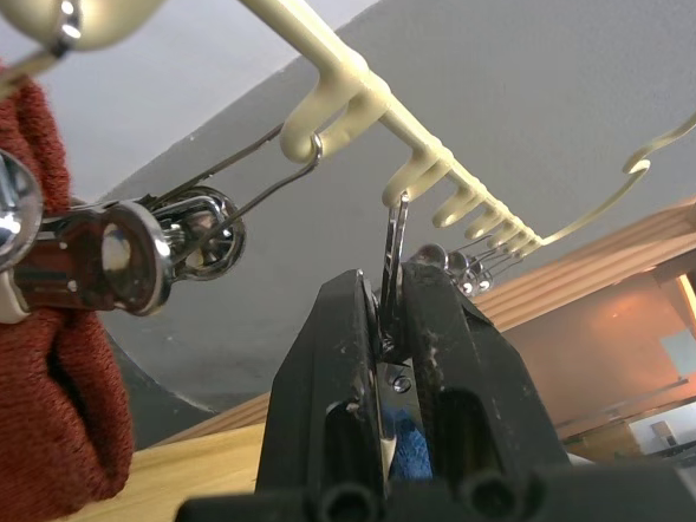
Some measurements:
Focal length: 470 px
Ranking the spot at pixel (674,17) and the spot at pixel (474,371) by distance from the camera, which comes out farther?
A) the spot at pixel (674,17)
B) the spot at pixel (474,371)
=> A
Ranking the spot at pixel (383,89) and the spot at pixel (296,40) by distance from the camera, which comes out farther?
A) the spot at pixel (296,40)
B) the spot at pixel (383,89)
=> B
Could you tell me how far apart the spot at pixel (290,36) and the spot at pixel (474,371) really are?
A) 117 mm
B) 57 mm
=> B
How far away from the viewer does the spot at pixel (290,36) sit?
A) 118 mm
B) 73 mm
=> B
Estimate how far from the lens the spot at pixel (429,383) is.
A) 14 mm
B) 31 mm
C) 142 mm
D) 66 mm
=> D
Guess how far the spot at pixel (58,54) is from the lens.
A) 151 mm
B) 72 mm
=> B
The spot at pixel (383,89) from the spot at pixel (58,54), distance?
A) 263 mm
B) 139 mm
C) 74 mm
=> C
